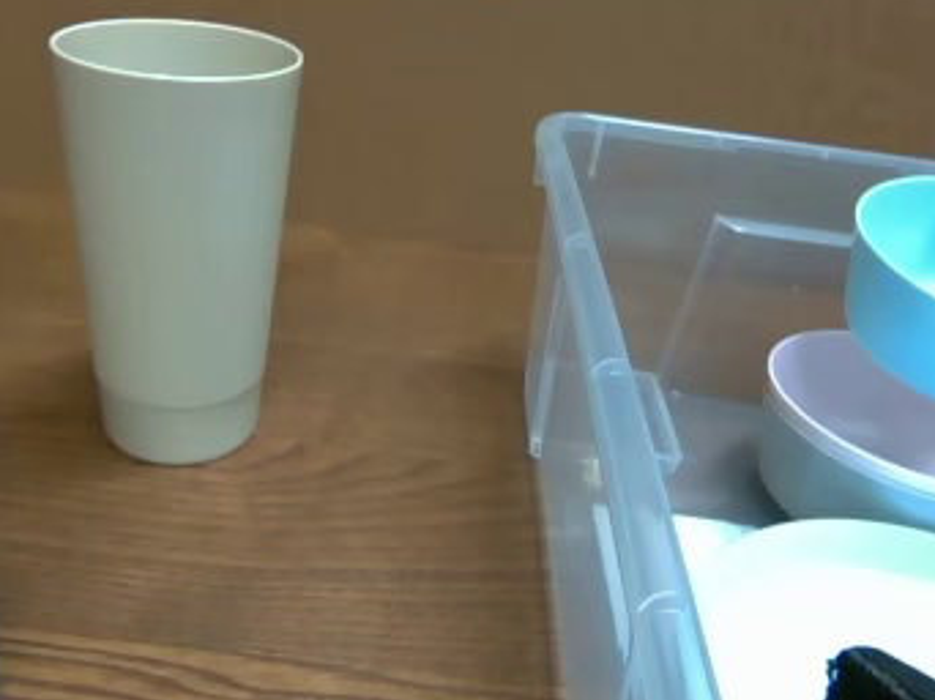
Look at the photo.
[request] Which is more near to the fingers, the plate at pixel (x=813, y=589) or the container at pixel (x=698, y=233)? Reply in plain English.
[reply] The plate is nearest.
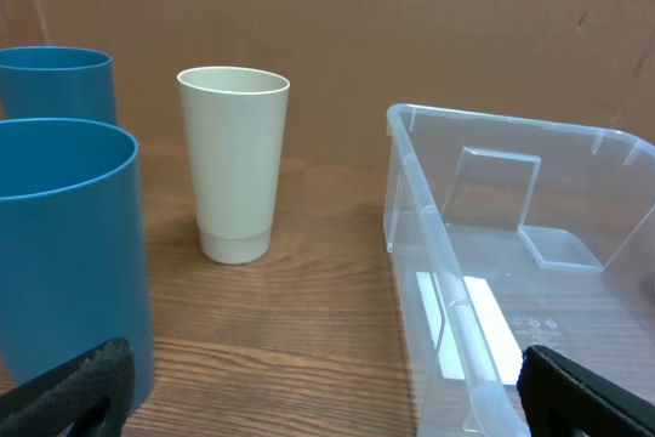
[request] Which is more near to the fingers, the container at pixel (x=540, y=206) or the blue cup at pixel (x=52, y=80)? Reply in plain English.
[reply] The blue cup is nearest.
